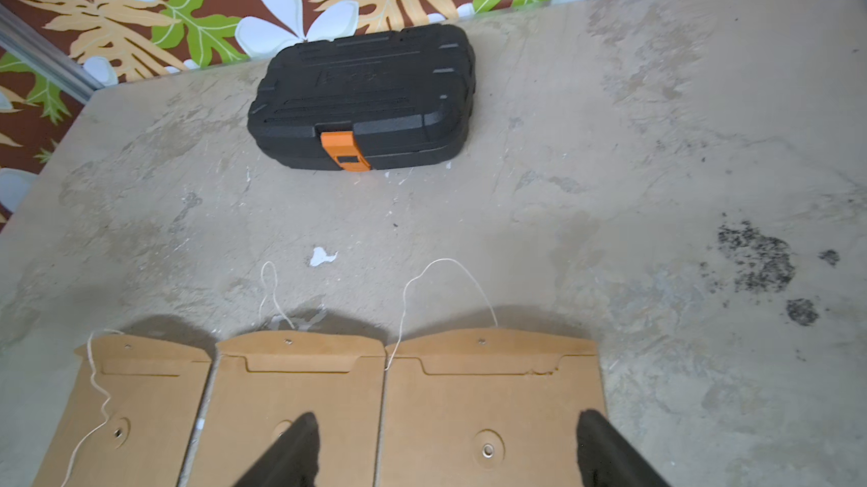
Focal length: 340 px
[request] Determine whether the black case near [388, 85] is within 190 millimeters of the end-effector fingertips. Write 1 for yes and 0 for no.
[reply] 0
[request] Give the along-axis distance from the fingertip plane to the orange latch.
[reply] Approximately 296 millimeters.
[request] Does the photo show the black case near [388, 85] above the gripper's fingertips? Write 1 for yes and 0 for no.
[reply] 1.
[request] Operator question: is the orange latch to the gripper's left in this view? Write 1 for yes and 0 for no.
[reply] 1
